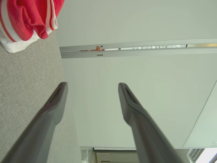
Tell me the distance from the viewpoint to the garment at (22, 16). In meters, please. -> 0.124 meters
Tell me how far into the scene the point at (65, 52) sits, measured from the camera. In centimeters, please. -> 72.1 centimeters
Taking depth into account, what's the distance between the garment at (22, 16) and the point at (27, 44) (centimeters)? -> 7.2 centimeters
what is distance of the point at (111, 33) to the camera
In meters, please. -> 0.683 meters
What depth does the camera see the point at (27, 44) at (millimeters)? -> 185 millimeters
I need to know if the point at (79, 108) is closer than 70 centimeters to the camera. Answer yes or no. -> no
